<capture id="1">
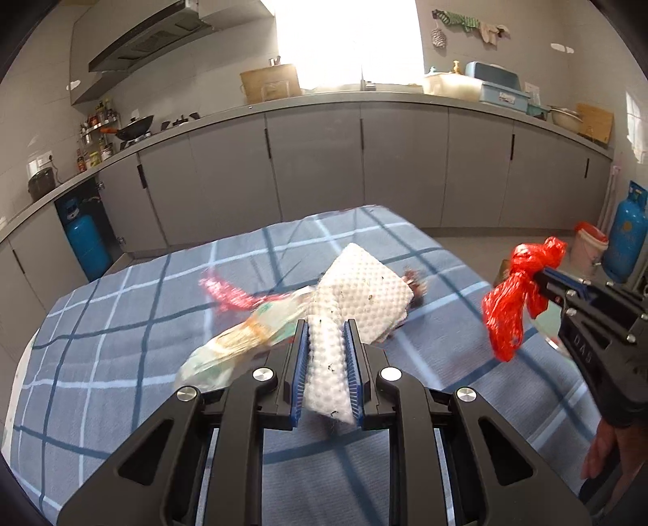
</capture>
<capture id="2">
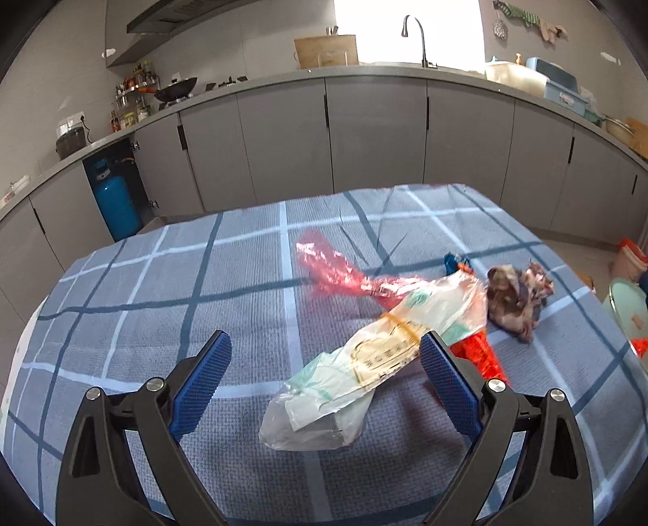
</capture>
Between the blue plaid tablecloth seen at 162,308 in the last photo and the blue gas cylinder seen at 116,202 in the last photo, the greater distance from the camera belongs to the blue gas cylinder.
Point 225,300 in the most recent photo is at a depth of 0.233m.
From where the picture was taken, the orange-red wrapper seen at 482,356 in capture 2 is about 0.143m away.
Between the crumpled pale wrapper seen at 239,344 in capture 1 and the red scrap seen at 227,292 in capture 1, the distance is 0.087m.
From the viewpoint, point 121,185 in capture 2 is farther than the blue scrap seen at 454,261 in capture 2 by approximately 0.955m.
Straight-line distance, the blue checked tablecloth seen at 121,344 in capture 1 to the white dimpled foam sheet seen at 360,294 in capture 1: 0.350m.
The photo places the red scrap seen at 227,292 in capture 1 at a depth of 0.266m.
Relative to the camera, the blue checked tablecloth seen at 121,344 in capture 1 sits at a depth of 0.258m.
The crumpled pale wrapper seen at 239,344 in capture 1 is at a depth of 0.195m.
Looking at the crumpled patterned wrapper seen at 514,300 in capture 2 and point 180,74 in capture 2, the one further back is point 180,74 in capture 2.
